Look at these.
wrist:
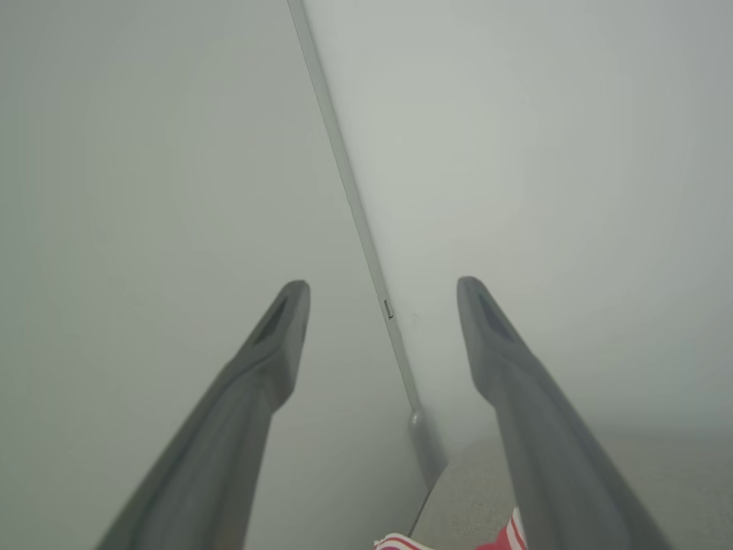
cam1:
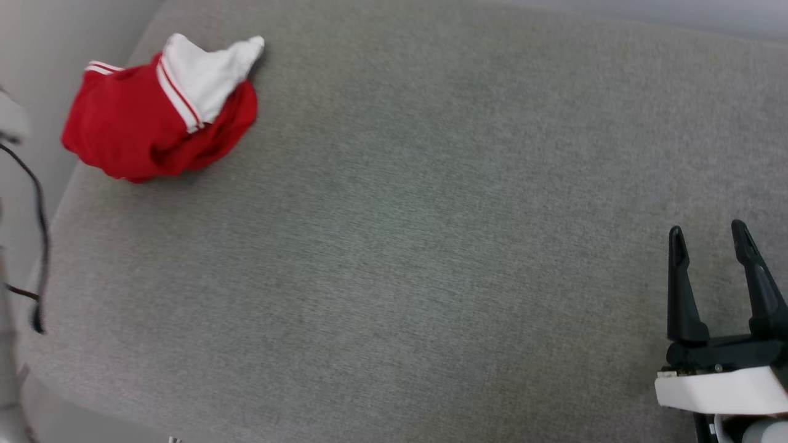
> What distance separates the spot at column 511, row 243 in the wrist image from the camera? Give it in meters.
roughly 0.508 meters
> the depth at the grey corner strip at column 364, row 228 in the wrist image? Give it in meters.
roughly 0.613 meters
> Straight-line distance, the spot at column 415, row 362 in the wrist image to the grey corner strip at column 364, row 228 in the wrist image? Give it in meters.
roughly 0.268 meters
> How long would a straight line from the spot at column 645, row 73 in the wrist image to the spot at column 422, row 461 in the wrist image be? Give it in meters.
roughly 0.696 meters
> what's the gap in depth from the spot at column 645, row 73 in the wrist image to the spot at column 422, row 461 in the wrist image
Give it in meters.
roughly 0.357 meters
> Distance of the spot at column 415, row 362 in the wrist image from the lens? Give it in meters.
roughly 0.693 meters
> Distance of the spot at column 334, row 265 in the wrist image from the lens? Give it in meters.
roughly 0.559 meters
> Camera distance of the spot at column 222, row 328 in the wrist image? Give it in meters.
roughly 0.430 meters
